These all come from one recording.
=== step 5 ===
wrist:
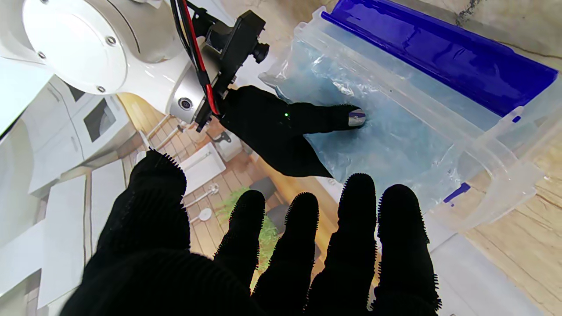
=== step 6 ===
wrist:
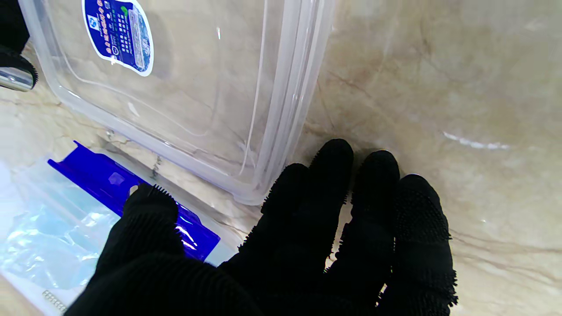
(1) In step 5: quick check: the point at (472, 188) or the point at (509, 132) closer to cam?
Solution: The point at (509, 132)
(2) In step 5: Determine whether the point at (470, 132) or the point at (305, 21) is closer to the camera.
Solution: The point at (470, 132)
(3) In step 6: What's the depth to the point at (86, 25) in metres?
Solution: 0.160m
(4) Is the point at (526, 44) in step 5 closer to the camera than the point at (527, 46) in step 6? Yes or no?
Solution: No
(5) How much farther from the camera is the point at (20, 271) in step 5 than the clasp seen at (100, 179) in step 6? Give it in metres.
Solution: 0.417m
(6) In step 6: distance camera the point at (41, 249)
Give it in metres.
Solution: 0.203m
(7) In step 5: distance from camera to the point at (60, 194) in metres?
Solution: 0.731m
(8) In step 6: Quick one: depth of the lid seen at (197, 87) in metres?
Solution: 0.142m
